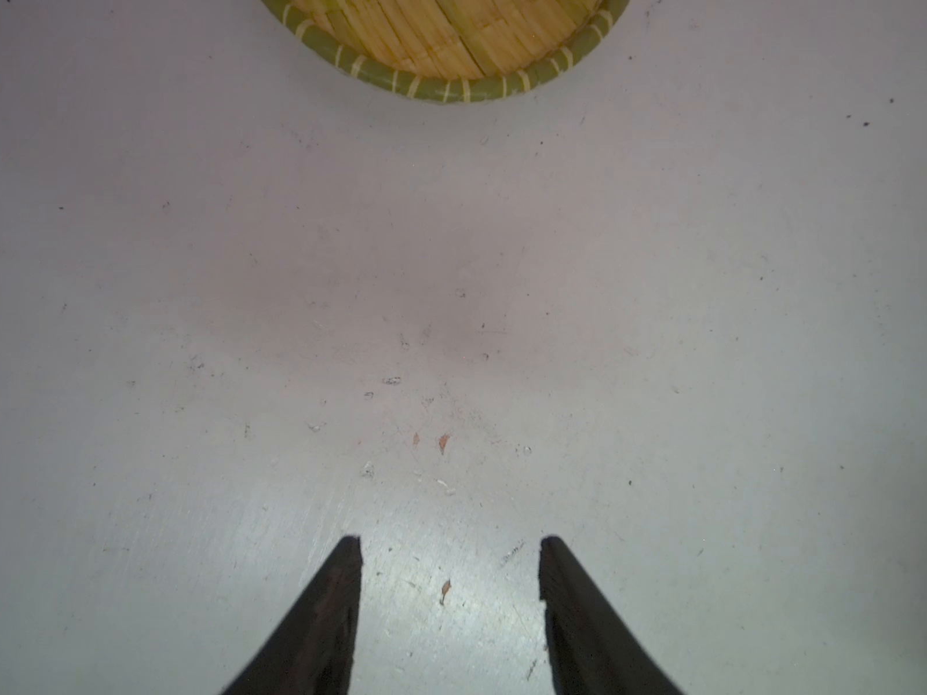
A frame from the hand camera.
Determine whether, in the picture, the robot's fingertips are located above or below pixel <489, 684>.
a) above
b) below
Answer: a
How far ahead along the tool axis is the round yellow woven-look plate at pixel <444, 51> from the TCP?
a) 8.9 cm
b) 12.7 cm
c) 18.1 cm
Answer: b
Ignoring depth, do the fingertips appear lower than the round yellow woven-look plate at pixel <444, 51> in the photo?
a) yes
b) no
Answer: a
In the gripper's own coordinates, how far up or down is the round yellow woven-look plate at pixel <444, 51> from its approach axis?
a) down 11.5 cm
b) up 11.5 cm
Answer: b
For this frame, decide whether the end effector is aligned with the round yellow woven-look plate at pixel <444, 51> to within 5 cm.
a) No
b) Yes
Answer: a
